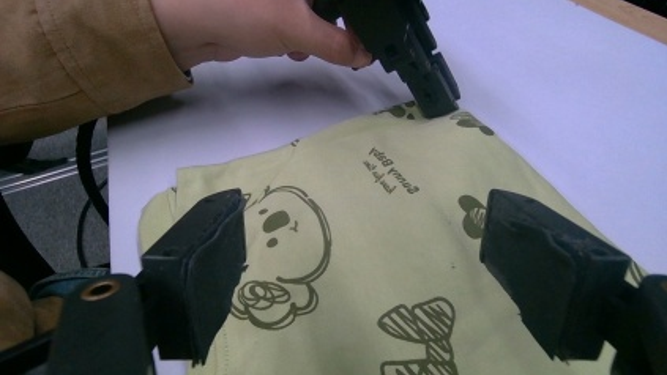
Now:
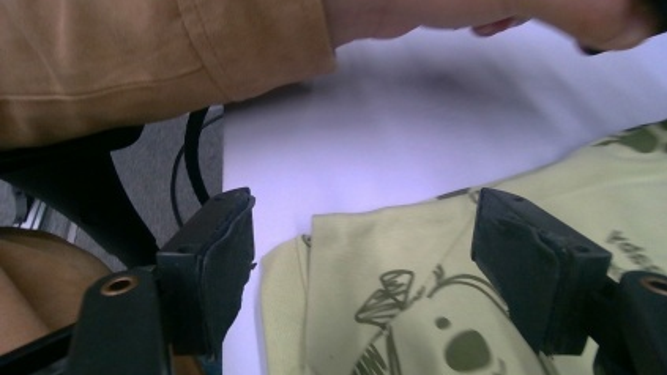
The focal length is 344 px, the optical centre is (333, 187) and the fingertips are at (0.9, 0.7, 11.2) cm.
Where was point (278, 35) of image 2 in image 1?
[137, 65]
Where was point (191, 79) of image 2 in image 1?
[72, 100]
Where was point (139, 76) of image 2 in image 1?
[25, 100]
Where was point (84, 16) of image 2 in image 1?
out of view
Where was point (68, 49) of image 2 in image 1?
out of view
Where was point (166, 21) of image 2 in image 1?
[43, 58]
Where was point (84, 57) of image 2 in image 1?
out of view
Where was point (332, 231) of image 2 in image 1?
[192, 177]
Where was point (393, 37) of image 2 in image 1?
[228, 60]
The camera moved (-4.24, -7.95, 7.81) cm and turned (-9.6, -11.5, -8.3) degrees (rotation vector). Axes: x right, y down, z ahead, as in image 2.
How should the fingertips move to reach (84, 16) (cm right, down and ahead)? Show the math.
In image 1: out of view, so can't triangulate
Depth by eye ≈ 16.3 cm
Right of the camera = (x - centre x) · depth / focal length = (84 - 333) · 16.3 / 344 = -11.8 cm
Down from the camera = (y - centre y) · depth / focal length = (16 - 187) · 16.3 / 344 = -8.1 cm
From the fingertips = (right, down, depth) - fingertips = (-11.8, -8.1, 16.3) - (0.9, 0.7, 11.2) = (-12.7, -8.8, 5.1) cm
Between the fingers? no
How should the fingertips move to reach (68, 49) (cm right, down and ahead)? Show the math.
In image 1: out of view, so can't triangulate
Depth by eye ≈ 17.1 cm
Right of the camera = (x - centre x) · depth / focal length = (68 - 333) · 17.1 / 344 = -13.2 cm
Down from the camera = (y - centre y) · depth / focal length = (49 - 187) · 17.1 / 344 = -6.9 cm
From the fingertips = (right, down, depth) - fingertips = (-13.2, -6.9, 17.1) - (0.9, 0.7, 11.2) = (-14.1, -7.6, 5.9) cm
Between the fingers? no
